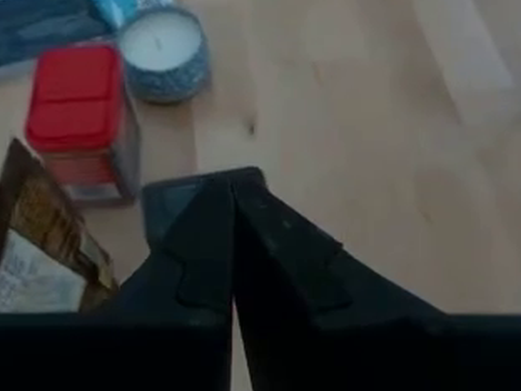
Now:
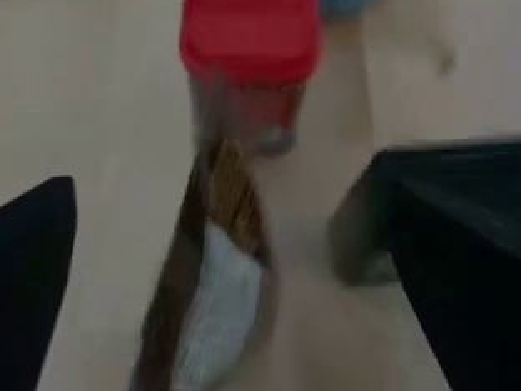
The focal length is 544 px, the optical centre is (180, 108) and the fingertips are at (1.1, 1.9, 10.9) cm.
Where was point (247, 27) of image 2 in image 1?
[69, 115]
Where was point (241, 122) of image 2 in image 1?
[78, 183]
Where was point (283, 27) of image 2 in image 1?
[93, 113]
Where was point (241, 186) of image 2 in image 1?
[49, 215]
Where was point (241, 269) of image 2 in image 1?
[59, 273]
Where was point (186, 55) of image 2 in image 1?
[29, 138]
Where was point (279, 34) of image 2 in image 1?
[89, 117]
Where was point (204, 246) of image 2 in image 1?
[3, 245]
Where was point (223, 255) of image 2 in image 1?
[33, 258]
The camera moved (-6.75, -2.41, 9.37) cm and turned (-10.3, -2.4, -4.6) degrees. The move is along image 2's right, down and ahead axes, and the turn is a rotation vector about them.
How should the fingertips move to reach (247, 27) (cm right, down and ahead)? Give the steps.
Match in image 1: (69, 115)
Lens distortion: small
Without the rotation = (69, 115) rotated by (10.3, 2.4, 4.6) degrees = (95, 9)
Disparity in x = 95 - 247 = -152 px
Pixels from centre = 95 - 180 = -85 px
Depth = (focal length · move right - pixels from centre · move ahead) / disparity = (544 · (-6.75) - (-85) · 9.37) / (-152) = (-3672 - (-796.45)) / (-152) = -2875.55 / (-152) = 18.9 cm
Right of the camera = (x - centre x) · depth / focal length = (247 - 180) · 18.9 / 544 = 2.3 cm
Down from the camera = (y - centre y) · depth / focal length = (27 - 108) · 18.9 / 544 = -2.8 cm
From the fingertips = (right, down, depth) - fingertips = (2.3, -2.8, 18.9) - (1.1, 1.9, 10.9) = (1.2, -4.7, 8.0) cm
Would closing now pinch that exact spot? no
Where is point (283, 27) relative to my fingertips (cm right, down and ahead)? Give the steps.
Match in image 1: (93, 113)
Lens distortion: small
Without the rotation = (93, 113) rotated by (10.3, 2.4, 4.6) degrees = (119, 8)
Disparity in x = 119 - 283 = -164 px
Pixels from centre = 119 - 180 = -61 px
Depth = (focal length · move right - pixels from centre · move ahead) / disparity = (544 · (-6.75) - (-61) · 9.37) / (-164) = (-3672 - (-571.57)) / (-164) = -3100.43 / (-164) = 18.9 cm
Right of the camera = (x - centre x) · depth / focal length = (283 - 180) · 18.9 / 544 = 3.6 cm
Down from the camera = (y - centre y) · depth / focal length = (27 - 108) · 18.9 / 544 = -2.8 cm
From the fingertips = (right, down, depth) - fingertips = (3.6, -2.8, 18.9) - (1.1, 1.9, 10.9) = (2.5, -4.7, 8.0) cm
Would closing now pinch that exact spot? no
